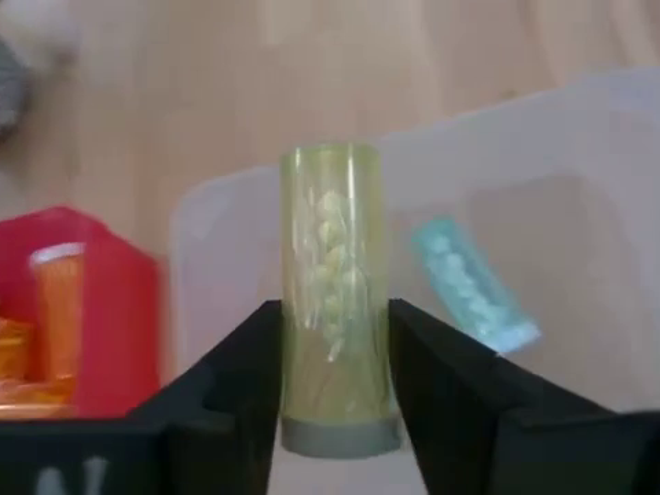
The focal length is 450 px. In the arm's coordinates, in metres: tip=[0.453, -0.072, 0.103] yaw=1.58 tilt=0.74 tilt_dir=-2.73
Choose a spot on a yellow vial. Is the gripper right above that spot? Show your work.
Yellow vial: at (333, 305)
Spot straight below the gripper: (343, 322)
Gap right in the image ~ 0.002 m
Gap up in the image ~ 0.001 m
Image right, in the arm's axes = (cos(yaw), sin(yaw)) = (cos(1.58), sin(1.58)) = (-0.009, 1.000)
Image up, in the arm's axes = (-sin(yaw), cos(yaw)) = (-1.000, -0.009)
Move = gap right * image right + gap up * image up = 0.002 * (-0.009, 1.000) + 0.001 * (-1.000, -0.009) = (-0.001, 0.002) m
New position = tip + move = (0.453, -0.072) + (-0.001, 0.002) = (0.452, -0.070) m
Distance to move = sqrt((-0.001)**2 + 0.002**2) = 0.002 m
Lined up (within 0.02 m)? 0.002 < 0.02, so yes
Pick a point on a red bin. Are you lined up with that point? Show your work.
Red bin: at (109, 281)
Spot straight below the gripper: (343, 322)
Gap right in the image ~ -0.128 m
Gap up in the image ~ 0.034 m
Image right, in the arm's axes = (cos(yaw), sin(yaw)) = (cos(1.58), sin(1.58)) = (-0.009, 1.000)
Image up, in the arm's axes = (-sin(yaw), cos(yaw)) = (-1.000, -0.009)
Move = gap right * image right + gap up * image up = -0.128 * (-0.009, 1.000) + 0.034 * (-1.000, -0.009) = (-0.033, -0.128) m
New position = tip + move = (0.453, -0.072) + (-0.033, -0.128) = (0.420, -0.200) m
Distance to move = sqrt((-0.033)**2 + (-0.128)**2) = 0.132 m
Lined up (within 0.02 m)? 0.132 >= 0.02, so no
